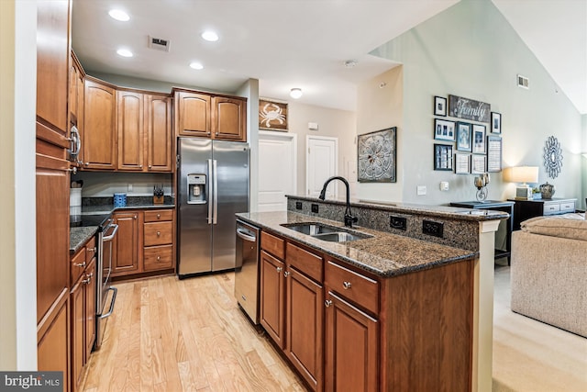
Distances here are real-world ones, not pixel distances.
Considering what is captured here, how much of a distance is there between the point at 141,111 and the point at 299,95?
92.6 inches

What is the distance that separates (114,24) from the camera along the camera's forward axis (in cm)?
259

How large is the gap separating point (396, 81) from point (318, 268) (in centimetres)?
296

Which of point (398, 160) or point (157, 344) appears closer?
point (157, 344)

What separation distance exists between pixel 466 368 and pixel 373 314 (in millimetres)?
696

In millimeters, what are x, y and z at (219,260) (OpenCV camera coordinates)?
(-1019, 886, 3900)

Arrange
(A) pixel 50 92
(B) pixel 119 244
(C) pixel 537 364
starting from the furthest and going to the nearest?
(B) pixel 119 244 > (C) pixel 537 364 > (A) pixel 50 92

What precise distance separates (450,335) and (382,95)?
125 inches

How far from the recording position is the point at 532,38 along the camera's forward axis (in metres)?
4.94

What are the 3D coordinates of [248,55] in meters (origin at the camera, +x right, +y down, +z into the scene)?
(-0.52, -1.62, 3.26)

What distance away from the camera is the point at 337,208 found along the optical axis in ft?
8.09

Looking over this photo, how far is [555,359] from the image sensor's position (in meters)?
2.03

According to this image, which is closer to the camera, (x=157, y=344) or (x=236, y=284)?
(x=157, y=344)

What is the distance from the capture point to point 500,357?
2051mm

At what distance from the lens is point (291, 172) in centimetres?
527

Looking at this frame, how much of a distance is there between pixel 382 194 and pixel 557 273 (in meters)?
1.88

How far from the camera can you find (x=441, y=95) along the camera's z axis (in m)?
3.87

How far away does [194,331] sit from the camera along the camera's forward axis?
240 cm

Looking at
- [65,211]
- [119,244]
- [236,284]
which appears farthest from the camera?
[119,244]

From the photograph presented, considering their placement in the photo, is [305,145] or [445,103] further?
[305,145]

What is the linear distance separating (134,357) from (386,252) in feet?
6.39

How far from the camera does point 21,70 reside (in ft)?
2.27

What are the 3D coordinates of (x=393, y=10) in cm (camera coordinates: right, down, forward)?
(87, -160, 244)
